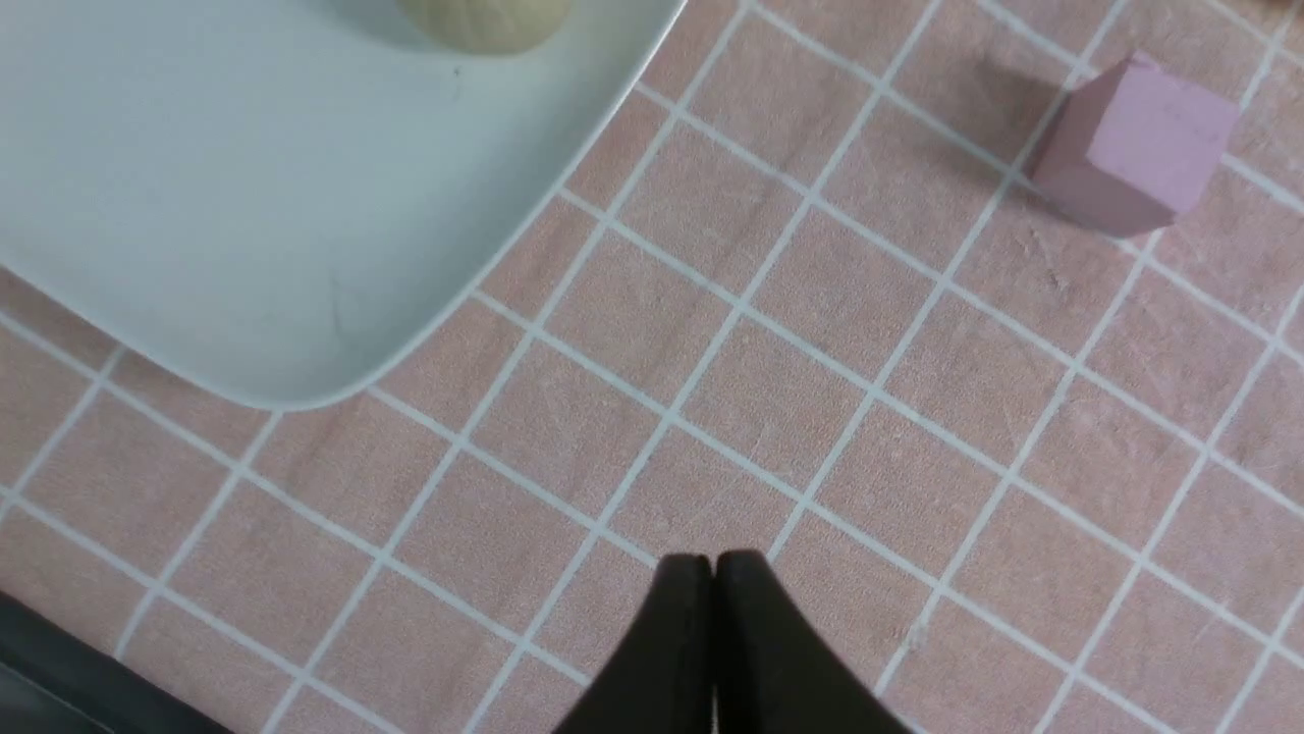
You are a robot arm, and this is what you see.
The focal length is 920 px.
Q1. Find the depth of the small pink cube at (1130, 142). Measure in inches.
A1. 10.0 inches or so.

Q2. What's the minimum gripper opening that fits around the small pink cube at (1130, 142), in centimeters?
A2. 5.0 centimeters or so.

